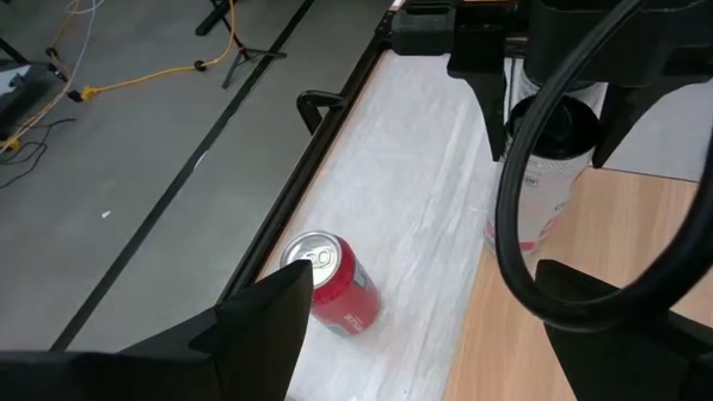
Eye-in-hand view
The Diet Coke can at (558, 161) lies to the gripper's right.
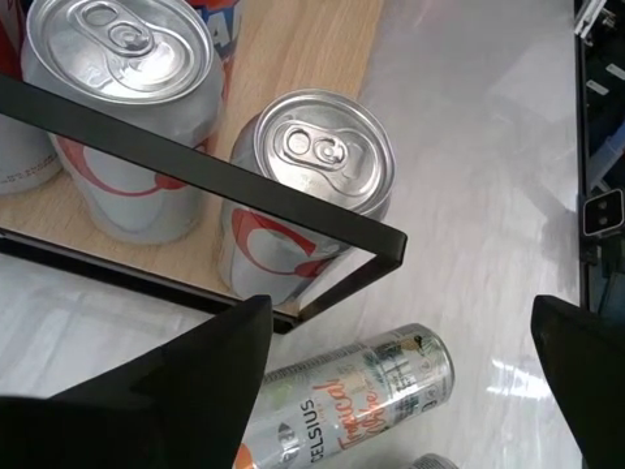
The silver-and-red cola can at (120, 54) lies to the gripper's left.
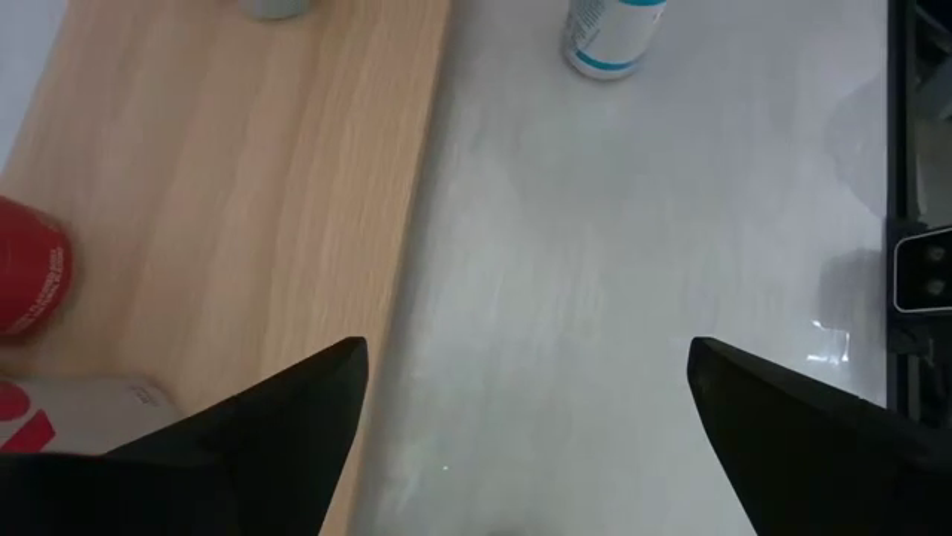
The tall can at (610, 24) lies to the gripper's right.
